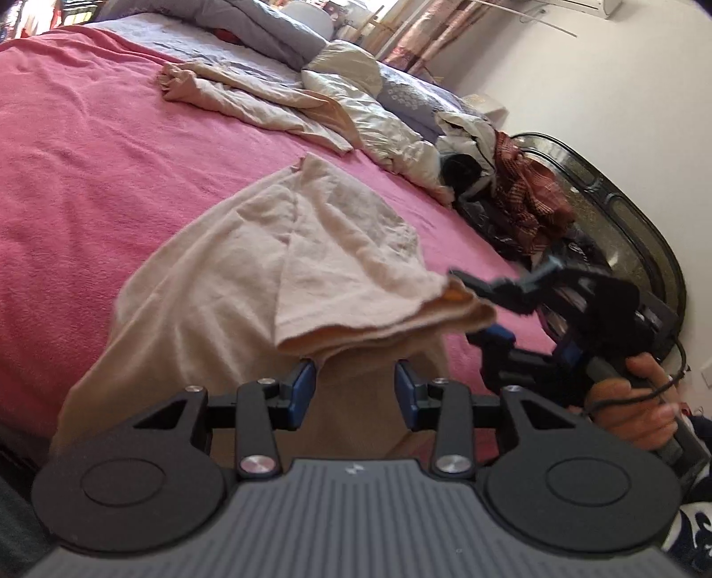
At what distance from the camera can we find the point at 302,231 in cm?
27.1

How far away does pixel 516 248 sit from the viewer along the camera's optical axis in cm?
83.0

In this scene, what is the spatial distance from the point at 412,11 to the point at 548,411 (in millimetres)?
2820

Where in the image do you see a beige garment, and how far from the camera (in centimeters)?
[267, 285], 20.4 centimeters

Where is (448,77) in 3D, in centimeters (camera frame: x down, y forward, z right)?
(-172.5, 222.9, 73.8)

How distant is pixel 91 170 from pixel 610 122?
2.008 m

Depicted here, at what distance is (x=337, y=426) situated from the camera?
0.182 m

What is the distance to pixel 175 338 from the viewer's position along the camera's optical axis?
14.8cm

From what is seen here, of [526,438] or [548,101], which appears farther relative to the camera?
[548,101]

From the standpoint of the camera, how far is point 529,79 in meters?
1.679

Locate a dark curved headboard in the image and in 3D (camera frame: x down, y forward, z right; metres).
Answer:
(623, 214), at (-0.344, 1.120, 1.205)

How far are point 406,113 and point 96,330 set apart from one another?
1.267 meters

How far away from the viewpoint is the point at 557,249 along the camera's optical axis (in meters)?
0.990

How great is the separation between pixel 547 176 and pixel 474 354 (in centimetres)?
99.5

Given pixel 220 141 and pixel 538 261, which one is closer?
pixel 220 141

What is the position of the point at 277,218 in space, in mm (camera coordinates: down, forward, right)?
(-59, 266, -66)

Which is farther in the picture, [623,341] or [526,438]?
[623,341]

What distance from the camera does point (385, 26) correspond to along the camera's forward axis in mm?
1913

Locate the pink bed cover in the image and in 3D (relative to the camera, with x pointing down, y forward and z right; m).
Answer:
[89,147], at (-0.113, 0.180, -0.212)

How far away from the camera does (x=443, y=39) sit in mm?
1881
